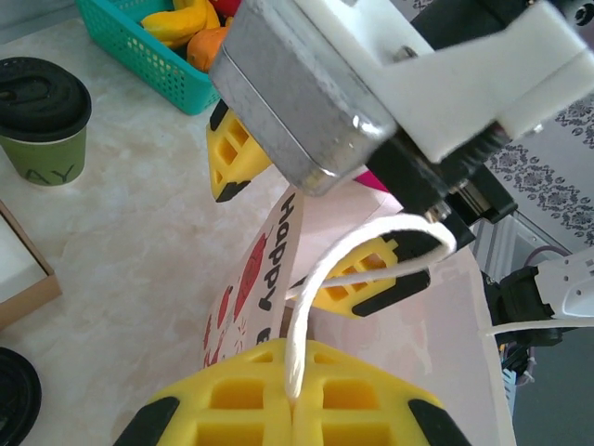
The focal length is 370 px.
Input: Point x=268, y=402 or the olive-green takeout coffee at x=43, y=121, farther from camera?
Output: Looks like the olive-green takeout coffee at x=43, y=121.
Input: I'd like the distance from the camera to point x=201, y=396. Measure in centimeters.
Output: Roughly 6.5 cm from the viewpoint.
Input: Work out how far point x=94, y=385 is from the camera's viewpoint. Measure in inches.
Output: Depth: 13.1 in.
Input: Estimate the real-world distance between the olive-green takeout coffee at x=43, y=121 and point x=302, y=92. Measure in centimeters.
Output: roughly 32.0 cm
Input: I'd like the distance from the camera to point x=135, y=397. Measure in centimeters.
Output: I'd estimate 34.0 cm.
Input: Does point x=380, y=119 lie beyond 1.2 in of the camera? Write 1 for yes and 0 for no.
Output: 1
